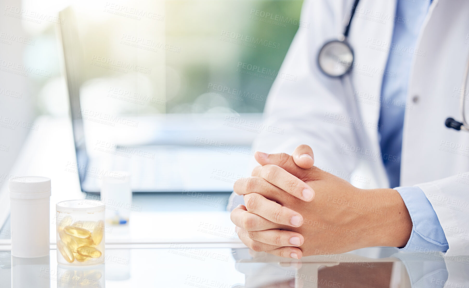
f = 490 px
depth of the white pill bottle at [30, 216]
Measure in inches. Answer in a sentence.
The white pill bottle at [30, 216] sits about 21.0 inches away.
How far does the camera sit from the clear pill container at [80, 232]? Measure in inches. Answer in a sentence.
The camera is 20.6 inches from the clear pill container at [80, 232].
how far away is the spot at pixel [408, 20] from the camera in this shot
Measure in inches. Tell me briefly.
33.9 inches.
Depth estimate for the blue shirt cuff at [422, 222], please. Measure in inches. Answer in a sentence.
That's 23.2 inches.
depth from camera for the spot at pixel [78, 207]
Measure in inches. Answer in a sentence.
I'd say 20.7 inches.
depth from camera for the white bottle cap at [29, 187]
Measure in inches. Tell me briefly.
Depth: 20.8 inches.
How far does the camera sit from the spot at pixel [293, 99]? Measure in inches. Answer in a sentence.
The camera is 34.1 inches from the spot at pixel [293, 99].
